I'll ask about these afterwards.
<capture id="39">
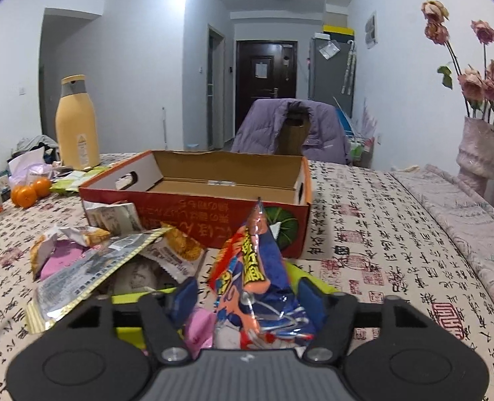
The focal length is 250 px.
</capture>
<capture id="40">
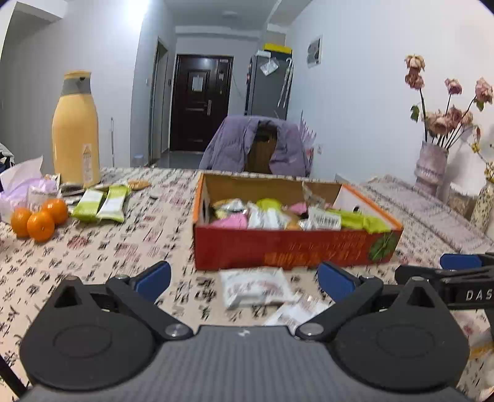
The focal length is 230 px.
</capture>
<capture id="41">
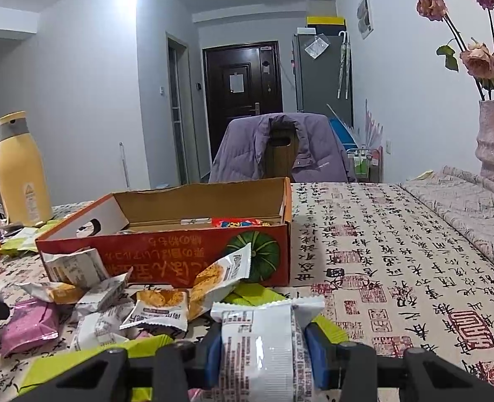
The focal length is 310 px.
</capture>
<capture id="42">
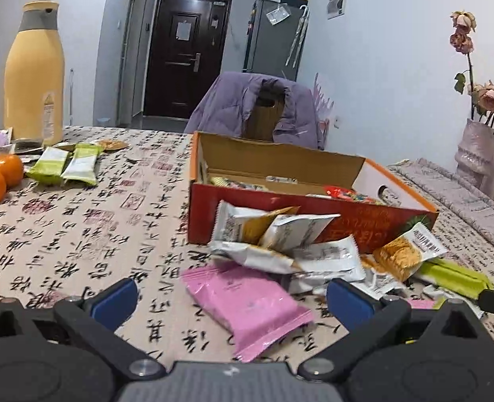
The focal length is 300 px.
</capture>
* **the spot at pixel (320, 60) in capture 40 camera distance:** 6.2 ft
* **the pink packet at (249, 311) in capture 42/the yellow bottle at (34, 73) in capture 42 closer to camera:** the pink packet
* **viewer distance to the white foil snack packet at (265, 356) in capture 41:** 0.3 ft
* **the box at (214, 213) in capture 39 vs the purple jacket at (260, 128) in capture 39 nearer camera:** the box
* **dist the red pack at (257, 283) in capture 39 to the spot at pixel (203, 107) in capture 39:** 11.8 ft
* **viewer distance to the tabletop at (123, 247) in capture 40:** 1.0 ft
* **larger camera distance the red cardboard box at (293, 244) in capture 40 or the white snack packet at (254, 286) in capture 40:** the red cardboard box
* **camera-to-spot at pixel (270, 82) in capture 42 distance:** 4.1 ft
